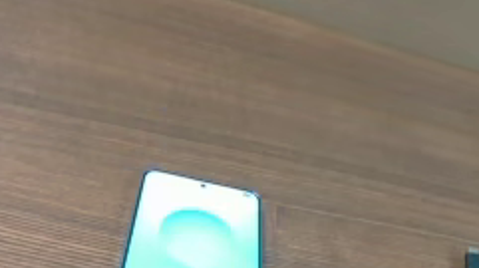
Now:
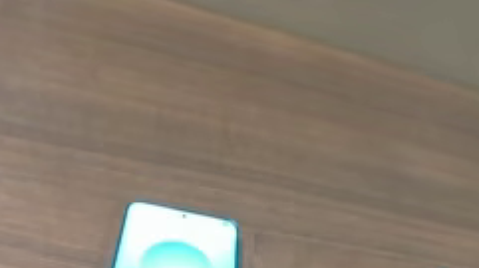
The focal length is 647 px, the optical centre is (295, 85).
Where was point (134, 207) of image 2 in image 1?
[151, 175]
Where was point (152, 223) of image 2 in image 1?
[170, 191]
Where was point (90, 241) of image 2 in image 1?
[105, 208]
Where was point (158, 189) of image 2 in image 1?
[175, 160]
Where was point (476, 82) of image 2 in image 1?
out of view
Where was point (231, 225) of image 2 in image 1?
[253, 196]
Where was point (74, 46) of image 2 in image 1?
[85, 23]
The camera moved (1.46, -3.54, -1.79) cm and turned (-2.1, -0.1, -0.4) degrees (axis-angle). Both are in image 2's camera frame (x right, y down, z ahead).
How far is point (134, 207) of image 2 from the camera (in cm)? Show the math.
Match in image 1: (151, 175)
Lens distortion: small
Corrected for the turn = (151, 175) rotated by (2.1, 0.1, 0.4) degrees = (152, 150)
Parallax in y = 150 − 207 = -57 px
Pixels from centre = 150 − 85 = 65 px
Depth = (focal length × move down − pixels from centre × move ahead) ÷ parallax = (647 × (-3.54) − 65 × (-1.79)) ÷ (-57) = (-2290.38 − (-116.35)) ÷ (-57) = -2174.03 ÷ (-57) = 38.1 cm
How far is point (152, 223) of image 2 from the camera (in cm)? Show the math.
Match in image 1: (170, 191)
Lens distortion: small
Corrected for the turn = (170, 191) rotated by (2.1, 0.1, 0.4) degrees = (171, 166)
Parallax in y = 166 − 223 = -57 px
Pixels from centre = 166 − 85 = 81 px
Depth = (focal length × move down − pixels from centre × move ahead) ÷ parallax = (647 × (-3.54) − 81 × (-1.79)) ÷ (-57) = (-2290.38 − (-144.99)) ÷ (-57) = -2145.39 ÷ (-57) = 37.6 cm
